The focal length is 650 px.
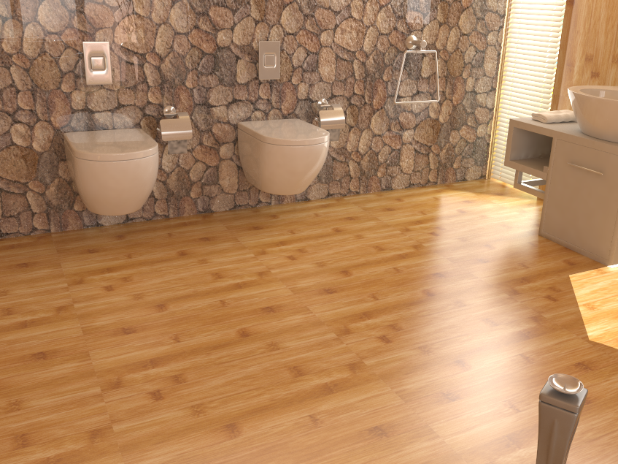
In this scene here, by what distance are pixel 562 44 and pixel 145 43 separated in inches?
92.9

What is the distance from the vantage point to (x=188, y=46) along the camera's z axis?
3277mm

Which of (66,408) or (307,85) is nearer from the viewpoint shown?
(66,408)

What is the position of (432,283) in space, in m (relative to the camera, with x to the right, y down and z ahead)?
(0.54, 0.23, 2.84)

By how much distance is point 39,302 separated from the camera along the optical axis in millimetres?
2605

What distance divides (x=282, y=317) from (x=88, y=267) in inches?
38.8

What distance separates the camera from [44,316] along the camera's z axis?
8.18 feet

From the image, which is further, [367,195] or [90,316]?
[367,195]

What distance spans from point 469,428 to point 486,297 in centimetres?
92

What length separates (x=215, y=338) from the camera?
7.75ft

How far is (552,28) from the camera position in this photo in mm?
3968

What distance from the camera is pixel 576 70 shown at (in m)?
3.67

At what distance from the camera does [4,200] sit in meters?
3.14

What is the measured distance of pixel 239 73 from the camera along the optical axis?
11.3 ft

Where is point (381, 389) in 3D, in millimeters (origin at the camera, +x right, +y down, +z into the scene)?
(233, 504, 2079)

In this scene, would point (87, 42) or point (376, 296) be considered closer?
point (376, 296)

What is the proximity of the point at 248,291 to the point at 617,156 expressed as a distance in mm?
1788

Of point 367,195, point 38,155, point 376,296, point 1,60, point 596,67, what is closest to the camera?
point 376,296

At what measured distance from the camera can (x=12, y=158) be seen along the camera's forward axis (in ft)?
10.2

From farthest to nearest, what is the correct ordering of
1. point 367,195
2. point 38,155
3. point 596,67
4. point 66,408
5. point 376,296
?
point 367,195 → point 596,67 → point 38,155 → point 376,296 → point 66,408

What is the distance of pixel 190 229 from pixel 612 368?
2.11 m

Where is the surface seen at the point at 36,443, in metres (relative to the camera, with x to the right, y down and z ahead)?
(-0.75, 0.58, 1.81)

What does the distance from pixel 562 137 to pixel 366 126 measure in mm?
1164
